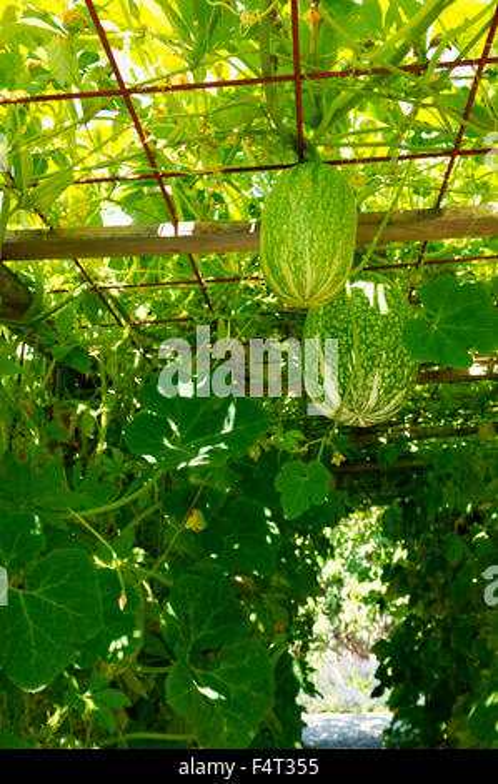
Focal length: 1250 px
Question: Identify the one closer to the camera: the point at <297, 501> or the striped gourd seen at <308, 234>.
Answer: The striped gourd seen at <308, 234> sits closer.

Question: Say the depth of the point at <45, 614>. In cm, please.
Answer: It's 213.7 centimeters away.

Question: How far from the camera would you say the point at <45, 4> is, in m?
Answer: 2.077 meters or so.

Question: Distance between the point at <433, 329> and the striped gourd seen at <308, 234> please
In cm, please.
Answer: About 36.3 centimeters.

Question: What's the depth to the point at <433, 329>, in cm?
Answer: I'd say 225.7 centimeters.

